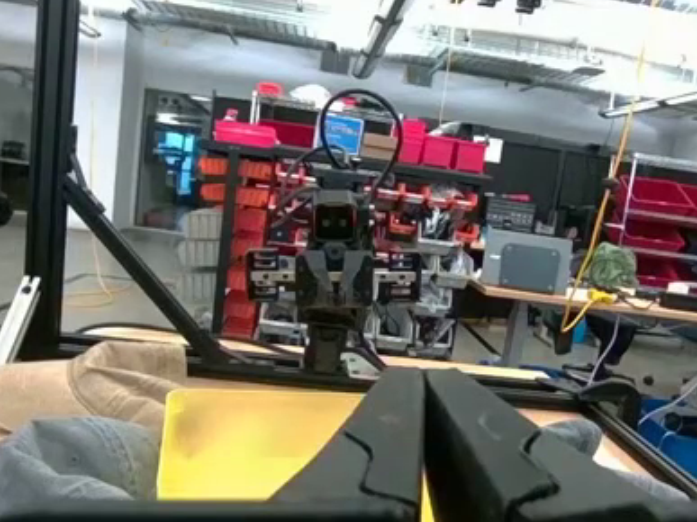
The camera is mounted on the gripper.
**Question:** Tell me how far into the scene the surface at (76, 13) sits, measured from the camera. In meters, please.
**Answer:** 0.67 m

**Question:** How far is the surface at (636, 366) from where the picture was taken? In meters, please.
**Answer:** 3.40 m

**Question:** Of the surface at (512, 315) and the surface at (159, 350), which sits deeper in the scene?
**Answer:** The surface at (512, 315)

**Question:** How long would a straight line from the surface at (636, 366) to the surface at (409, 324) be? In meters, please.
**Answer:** 2.00 m

